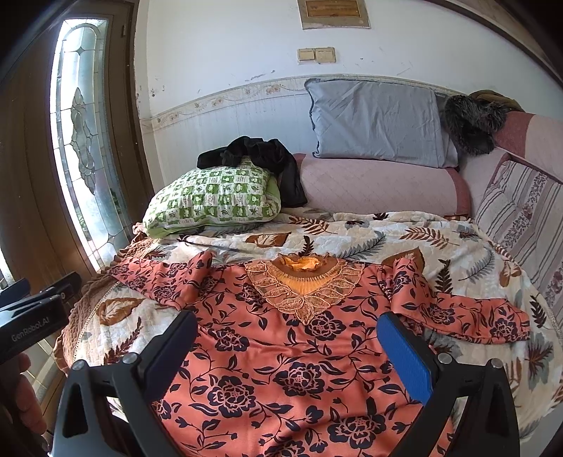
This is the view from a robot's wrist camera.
Work out which of the bed at pixel [457, 253] and the spot at [424, 293] is closer to the camera.
Answer: The spot at [424, 293], by the look of it.
How big is the depth gap between the spot at [185, 159] and the spot at [388, 251], in inches?
Answer: Estimated 21.2 inches.
Which is farther out, the spot at [430, 320] or the spot at [222, 168]?
Answer: I'd go with the spot at [222, 168].
Quick check: how far is the spot at [222, 168] from the bed at pixel [457, 253], in inches?
Answer: I get 32.3 inches.
Distance between the spot at [416, 259] and the spot at [388, 251] please
I need it in inches.
Answer: About 3.2 inches apart.
